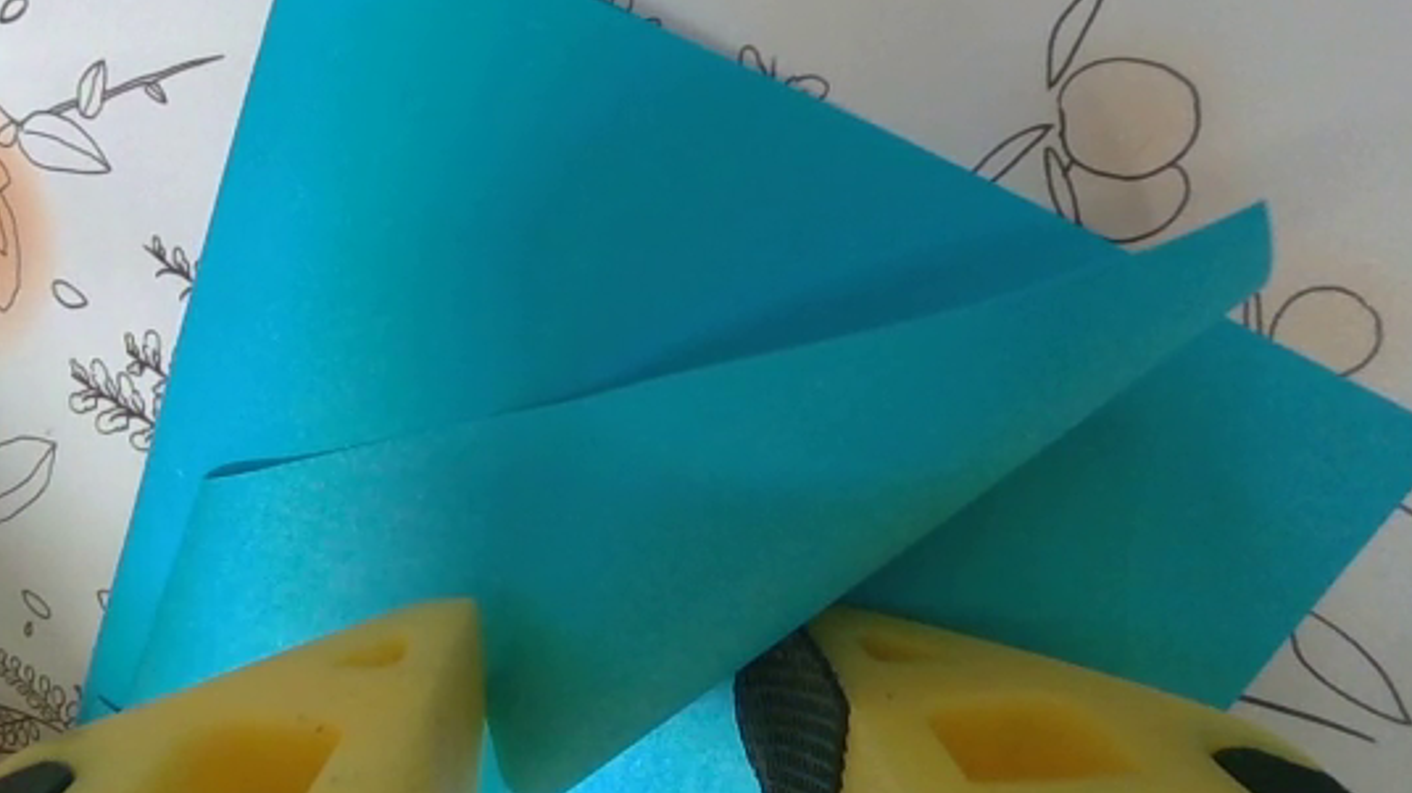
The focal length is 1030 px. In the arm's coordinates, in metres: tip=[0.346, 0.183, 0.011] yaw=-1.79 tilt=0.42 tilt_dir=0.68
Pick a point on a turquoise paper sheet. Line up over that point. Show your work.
Turquoise paper sheet: at (599, 335)
Going straight down, the gripper lands at: (639, 641)
Offset right in the picture: about -0.002 m
Offset up in the picture: about 0.030 m
Picture right, in the arm's axes = (cos(yaw), sin(yaw)) = (cos(-1.79), sin(-1.79)) = (-0.217, -0.976)
Picture up, in the arm's axes = (-sin(yaw), cos(yaw)) = (0.976, -0.217)
Move = offset right * picture right + offset up * picture up = -0.002 * (-0.217, -0.976) + 0.030 * (0.976, -0.217) = (0.030, -0.005) m
Target = tip + move = (0.346, 0.183) + (0.030, -0.005) = (0.376, 0.178) m
Length of the move = sqrt(0.030^2 + (-0.005)^2) = 0.030 m
Already lined up (within 0.02 m)? 0.030 >= 0.02, so no
